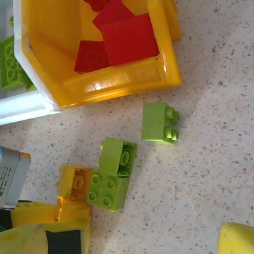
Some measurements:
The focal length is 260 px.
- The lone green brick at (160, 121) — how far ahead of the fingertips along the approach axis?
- Around 0.124 m
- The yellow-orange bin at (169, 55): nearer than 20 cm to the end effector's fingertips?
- Yes
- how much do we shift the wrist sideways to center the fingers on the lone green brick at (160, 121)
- Right by 0.024 m
